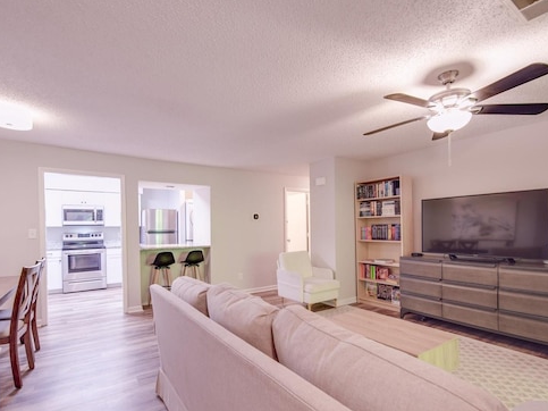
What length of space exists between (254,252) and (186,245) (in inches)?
53.6

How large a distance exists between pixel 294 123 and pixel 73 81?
78.7 inches

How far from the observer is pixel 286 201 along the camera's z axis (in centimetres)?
615

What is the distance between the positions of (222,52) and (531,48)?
1.95 m

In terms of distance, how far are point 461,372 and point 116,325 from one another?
3.83 m

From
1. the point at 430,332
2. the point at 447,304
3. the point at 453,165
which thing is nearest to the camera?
the point at 430,332

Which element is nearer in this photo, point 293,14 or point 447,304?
point 293,14

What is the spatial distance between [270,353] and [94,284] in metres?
5.78

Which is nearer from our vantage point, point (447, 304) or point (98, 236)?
point (447, 304)

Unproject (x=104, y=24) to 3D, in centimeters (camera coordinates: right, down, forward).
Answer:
(-92, -97, 162)

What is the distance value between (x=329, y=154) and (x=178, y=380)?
3775mm

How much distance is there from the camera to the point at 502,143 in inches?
145

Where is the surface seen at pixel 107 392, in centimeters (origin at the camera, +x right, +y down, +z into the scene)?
(-130, 145, 205)

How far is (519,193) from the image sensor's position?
10.8 feet

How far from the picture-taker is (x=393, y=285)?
441cm

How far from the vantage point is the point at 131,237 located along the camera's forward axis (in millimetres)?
4302

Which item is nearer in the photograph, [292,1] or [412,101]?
[292,1]

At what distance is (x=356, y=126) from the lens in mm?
3366

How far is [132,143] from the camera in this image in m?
3.70

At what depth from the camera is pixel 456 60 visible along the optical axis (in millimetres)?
2128

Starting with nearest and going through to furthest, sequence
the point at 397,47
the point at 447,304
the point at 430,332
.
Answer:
the point at 397,47, the point at 430,332, the point at 447,304

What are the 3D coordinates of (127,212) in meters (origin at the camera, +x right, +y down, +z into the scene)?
(-2.24, 0.13, 4.28)

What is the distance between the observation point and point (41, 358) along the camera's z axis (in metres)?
2.57
